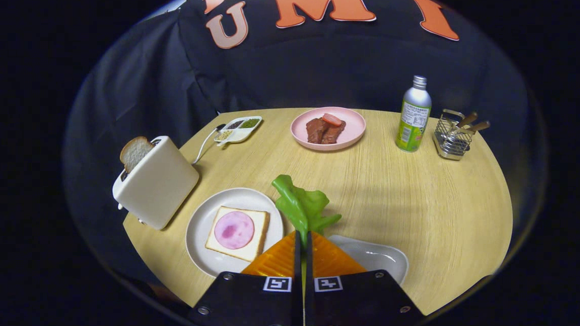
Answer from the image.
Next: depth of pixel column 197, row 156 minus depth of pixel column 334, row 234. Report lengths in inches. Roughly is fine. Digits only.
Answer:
12
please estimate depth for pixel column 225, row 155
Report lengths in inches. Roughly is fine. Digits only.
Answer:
19
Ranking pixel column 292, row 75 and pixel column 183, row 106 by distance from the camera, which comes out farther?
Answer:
pixel column 183, row 106
